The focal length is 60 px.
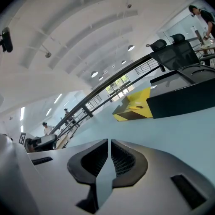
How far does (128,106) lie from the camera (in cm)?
37.9

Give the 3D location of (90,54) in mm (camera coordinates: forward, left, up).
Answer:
(3546, 1149, 3594)

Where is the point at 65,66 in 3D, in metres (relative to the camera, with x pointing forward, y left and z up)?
(3.199, 2.673, 2.555)

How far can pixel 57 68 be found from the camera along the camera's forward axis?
286.0cm

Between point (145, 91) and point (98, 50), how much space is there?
5075 millimetres

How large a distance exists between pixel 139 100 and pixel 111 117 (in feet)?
0.690

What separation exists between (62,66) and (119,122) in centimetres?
465.5

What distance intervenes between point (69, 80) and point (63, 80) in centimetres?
50.2

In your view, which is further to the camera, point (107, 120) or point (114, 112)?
point (107, 120)

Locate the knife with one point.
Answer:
(140, 108)

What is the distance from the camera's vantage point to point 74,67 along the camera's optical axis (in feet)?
12.381

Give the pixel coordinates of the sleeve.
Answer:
(189, 94)

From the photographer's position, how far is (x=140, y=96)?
354 mm

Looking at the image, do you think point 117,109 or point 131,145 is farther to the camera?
point 117,109

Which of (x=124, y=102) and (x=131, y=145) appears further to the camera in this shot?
(x=124, y=102)

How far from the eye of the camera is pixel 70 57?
2849 millimetres

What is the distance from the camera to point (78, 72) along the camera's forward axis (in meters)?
4.465

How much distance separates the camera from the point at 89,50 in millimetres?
3145

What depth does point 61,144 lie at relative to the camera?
0.837 m
